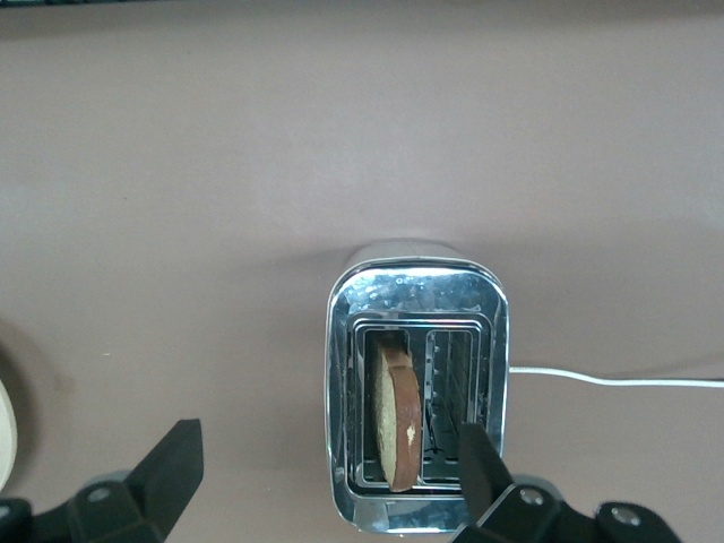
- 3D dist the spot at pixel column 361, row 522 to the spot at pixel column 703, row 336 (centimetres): 46.7
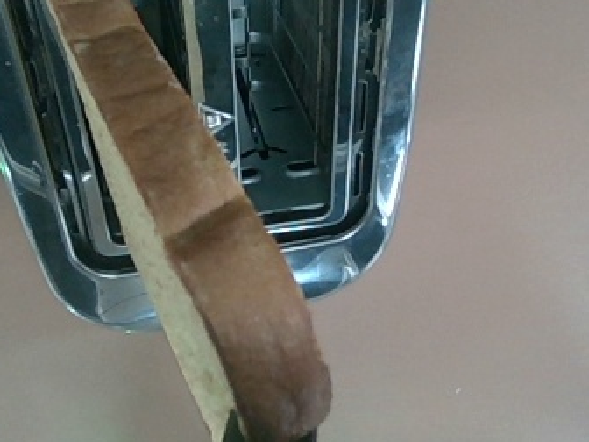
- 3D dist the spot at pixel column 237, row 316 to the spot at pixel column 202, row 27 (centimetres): 11.7
